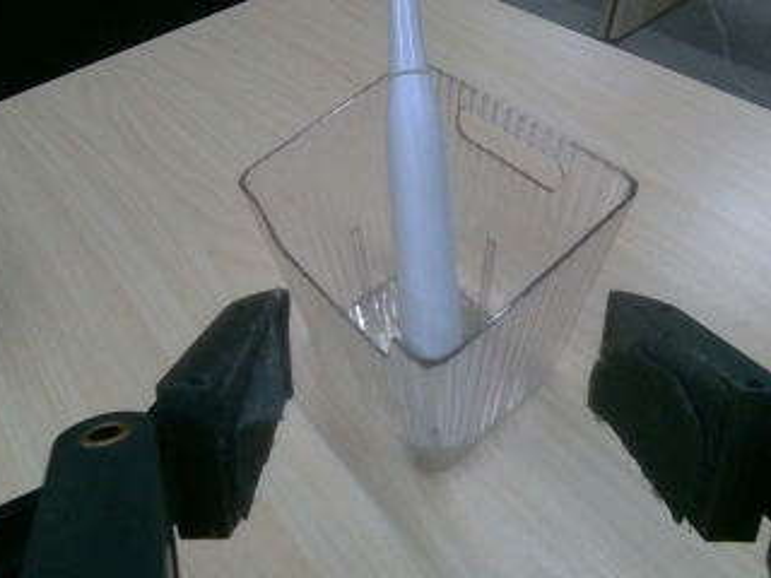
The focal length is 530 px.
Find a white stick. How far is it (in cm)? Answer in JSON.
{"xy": [418, 152], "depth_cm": 19.9}
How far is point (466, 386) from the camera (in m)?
0.165
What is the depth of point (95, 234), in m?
0.333
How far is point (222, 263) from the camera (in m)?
0.311
